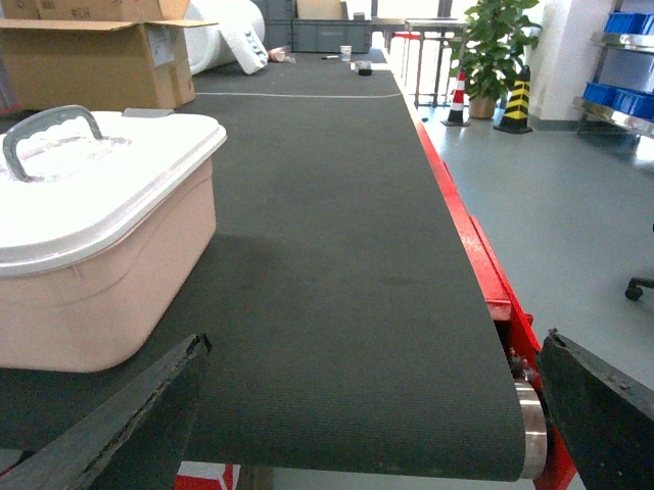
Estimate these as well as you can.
the box at (91,295) z-depth: 0.305 m
the box at (91,295) sideways distance from gripper: Left by 0.194 m
